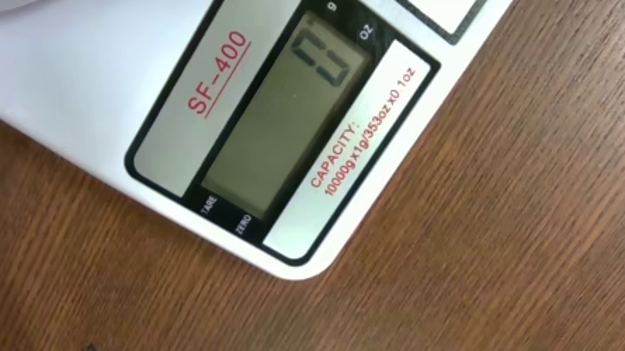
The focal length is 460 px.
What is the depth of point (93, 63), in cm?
10.9
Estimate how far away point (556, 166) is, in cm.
14.3
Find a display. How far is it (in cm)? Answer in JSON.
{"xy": [316, 73], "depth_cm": 11.7}
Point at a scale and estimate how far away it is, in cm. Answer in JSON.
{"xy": [235, 89], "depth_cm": 11.5}
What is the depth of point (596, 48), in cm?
13.5
